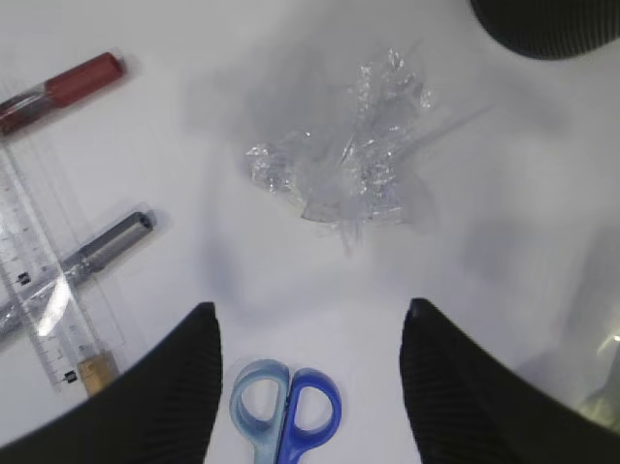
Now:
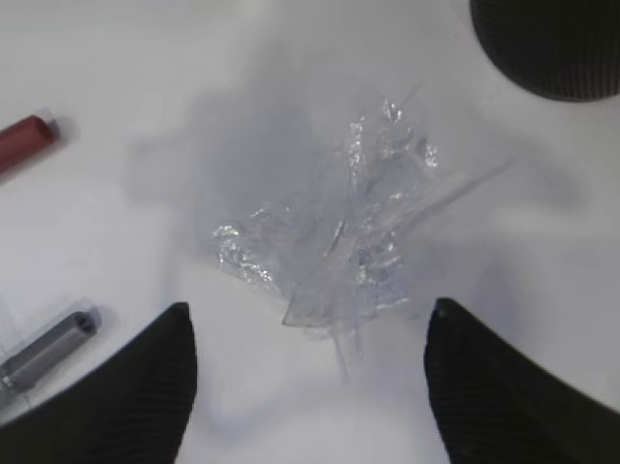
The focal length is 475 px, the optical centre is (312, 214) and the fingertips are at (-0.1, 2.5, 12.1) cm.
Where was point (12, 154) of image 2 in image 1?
[90, 83]
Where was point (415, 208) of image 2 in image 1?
[410, 138]
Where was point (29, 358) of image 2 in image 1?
[101, 245]
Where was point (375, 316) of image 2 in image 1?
[373, 219]
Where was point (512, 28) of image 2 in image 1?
out of view
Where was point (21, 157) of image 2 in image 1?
[97, 86]
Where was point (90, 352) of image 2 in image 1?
[146, 246]
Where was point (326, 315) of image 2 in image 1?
[335, 211]
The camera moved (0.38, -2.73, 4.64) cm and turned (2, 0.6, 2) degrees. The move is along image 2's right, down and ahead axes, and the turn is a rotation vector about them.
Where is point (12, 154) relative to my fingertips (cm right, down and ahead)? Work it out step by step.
Same point in image 1: (90, 83)
Lens distortion: small
Without the rotation = (90, 83) rotated by (-2, -0.6, -2) degrees = (82, 108)
Shift in x = 82 - 12 = 70 px
Pixels from centre = 82 - 312 = -230 px
Depth = (focal length * move right - pixels from centre * move ahead) / shift = (475 * 0.38 - (-230) * 4.64) / 70 = (180.5 - (-1067.2)) / 70 = 1247.7 / 70 = 17.8 cm
Right of the camera = (x - centre x) * depth / focal length = (12 - 312) * 17.8 / 475 = -11.2 cm
Down from the camera = (y - centre y) * depth / focal length = (154 - 214) * 17.8 / 475 = -2.2 cm
From the fingertips = (right, down, depth) - fingertips = (-11.2, -2.2, 17.8) - (-0.1, 2.5, 12.1) = (-11.1, -4.7, 5.7) cm
Would the fingertips close on that exact spot? no
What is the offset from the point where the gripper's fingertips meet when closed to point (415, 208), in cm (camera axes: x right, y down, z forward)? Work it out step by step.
Same point in image 1: (410, 138)
Lens distortion: small
Without the rotation = (410, 138) rotated by (-2, -0.6, -2) degrees = (402, 152)
Shift in y = 152 - 208 = -56 px
Pixels from centre = 152 - 214 = -62 px
Depth = (focal length * move down - pixels from centre * move ahead) / shift = (475 * (-2.73) - (-62) * 4.64) / (-56) = (-1296.75 - (-287.68)) / (-56) = -1009.07 / (-56) = 18.0 cm
Right of the camera = (x - centre x) * depth / focal length = (415 - 312) * 18.0 / 475 = 3.9 cm
Down from the camera = (y - centre y) * depth / focal length = (208 - 214) * 18.0 / 475 = -0.2 cm
From the fingertips = (right, down, depth) - fingertips = (3.9, -0.2, 18.0) - (-0.1, 2.5, 12.1) = (4.0, -2.7, 5.9) cm
Would the fingertips close on that exact spot? no
